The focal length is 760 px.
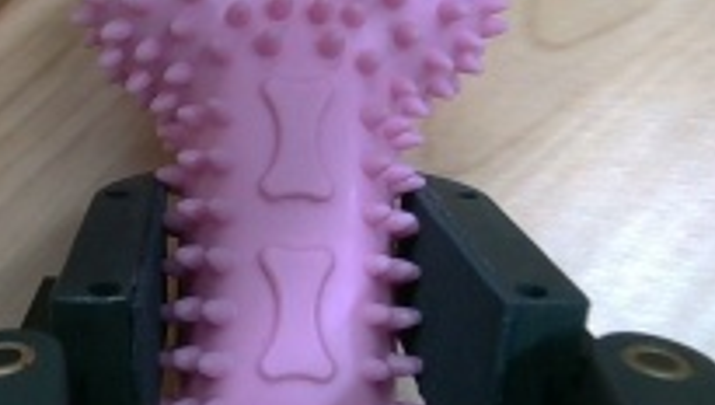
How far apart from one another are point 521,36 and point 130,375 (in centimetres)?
9.5

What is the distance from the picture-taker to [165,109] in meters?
0.085

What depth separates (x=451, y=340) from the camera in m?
0.083

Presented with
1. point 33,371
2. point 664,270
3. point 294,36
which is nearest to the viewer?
point 33,371

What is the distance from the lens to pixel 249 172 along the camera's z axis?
8.0cm

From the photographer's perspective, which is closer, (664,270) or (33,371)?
(33,371)

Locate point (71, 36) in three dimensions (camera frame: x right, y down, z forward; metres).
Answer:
(-0.049, -0.029, 0.124)

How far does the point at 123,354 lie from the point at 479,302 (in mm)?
35

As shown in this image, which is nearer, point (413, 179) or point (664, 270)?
point (413, 179)

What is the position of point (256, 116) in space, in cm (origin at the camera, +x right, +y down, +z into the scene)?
(-1.1, -0.9, 8.2)

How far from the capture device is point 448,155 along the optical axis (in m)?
0.131

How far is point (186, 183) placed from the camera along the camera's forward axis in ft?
0.272

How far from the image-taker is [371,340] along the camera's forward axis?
0.080 m

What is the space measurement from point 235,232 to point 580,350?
0.035 m

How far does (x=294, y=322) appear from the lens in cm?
7.7

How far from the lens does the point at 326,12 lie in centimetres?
8.5

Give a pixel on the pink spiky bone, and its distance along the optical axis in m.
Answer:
(291, 298), 0.078 m

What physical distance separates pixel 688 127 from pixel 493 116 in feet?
0.108
